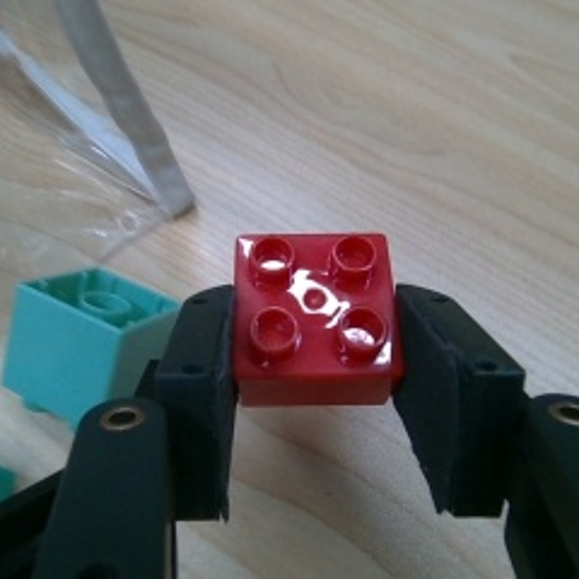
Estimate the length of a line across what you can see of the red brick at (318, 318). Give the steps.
Actual size ≈ 3.4 cm
Opposite edges: (318, 235), (318, 404)
Size in the image = 404 - 235 = 169 px
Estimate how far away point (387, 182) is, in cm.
17.7
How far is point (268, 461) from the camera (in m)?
0.134
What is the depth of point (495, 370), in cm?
6.9
